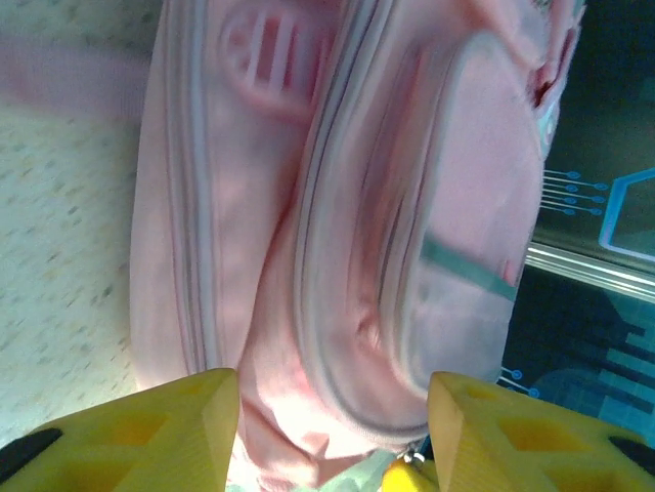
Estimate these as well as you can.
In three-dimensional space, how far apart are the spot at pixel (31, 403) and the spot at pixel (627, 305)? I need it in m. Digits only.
0.919

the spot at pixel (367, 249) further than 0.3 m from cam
No.

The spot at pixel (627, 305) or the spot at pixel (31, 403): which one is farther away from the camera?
spot at pixel (627, 305)

